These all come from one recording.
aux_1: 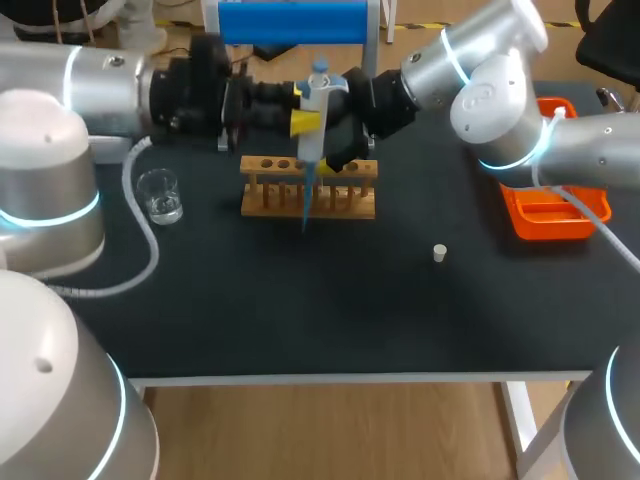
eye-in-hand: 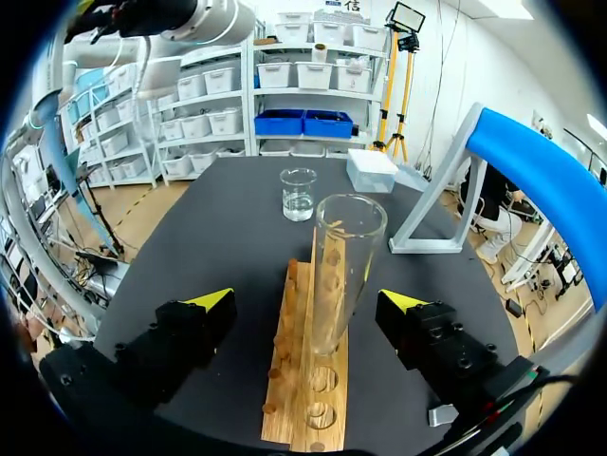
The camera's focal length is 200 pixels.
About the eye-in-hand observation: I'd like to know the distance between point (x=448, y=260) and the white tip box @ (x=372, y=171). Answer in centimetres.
25.7 centimetres
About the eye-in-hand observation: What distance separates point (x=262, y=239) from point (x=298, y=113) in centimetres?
193.0 centimetres
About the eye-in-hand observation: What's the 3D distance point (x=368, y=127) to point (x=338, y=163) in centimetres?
170.9 centimetres
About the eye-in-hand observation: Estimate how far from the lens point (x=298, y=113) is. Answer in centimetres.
187.9 centimetres
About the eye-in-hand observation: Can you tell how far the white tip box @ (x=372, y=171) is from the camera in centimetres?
43.4 centimetres
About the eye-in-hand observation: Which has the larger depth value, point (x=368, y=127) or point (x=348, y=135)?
point (x=368, y=127)
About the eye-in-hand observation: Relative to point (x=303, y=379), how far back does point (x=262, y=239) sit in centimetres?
18.0 centimetres
